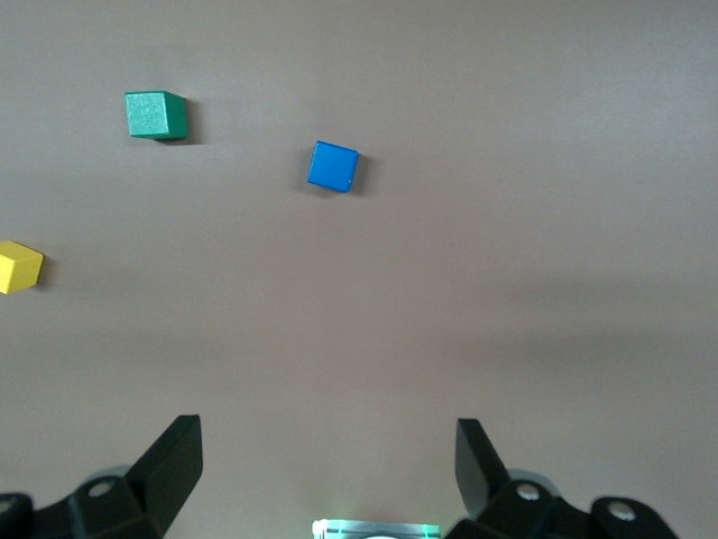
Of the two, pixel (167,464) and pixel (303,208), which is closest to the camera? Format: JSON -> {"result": "pixel (167,464)"}
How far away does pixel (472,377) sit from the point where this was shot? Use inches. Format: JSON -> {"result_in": 23.8}
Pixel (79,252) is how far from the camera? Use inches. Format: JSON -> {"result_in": 23.5}
